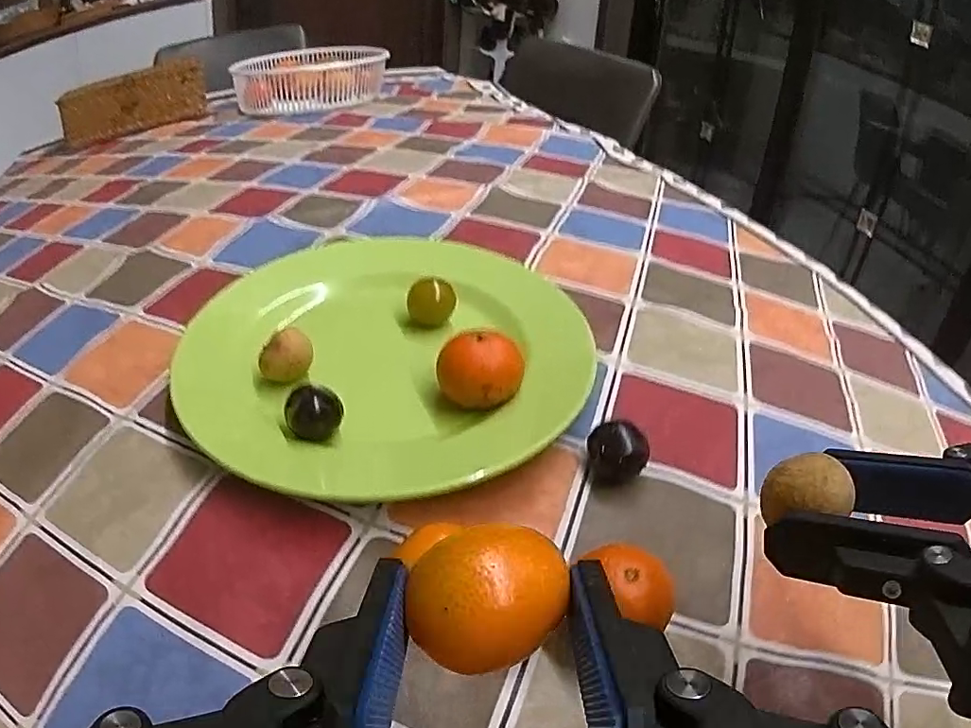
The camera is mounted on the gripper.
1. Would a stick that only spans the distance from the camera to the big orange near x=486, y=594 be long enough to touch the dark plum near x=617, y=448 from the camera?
no
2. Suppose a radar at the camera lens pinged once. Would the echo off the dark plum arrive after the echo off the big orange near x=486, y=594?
yes
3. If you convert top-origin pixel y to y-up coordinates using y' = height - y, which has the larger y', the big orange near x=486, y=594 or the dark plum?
the dark plum
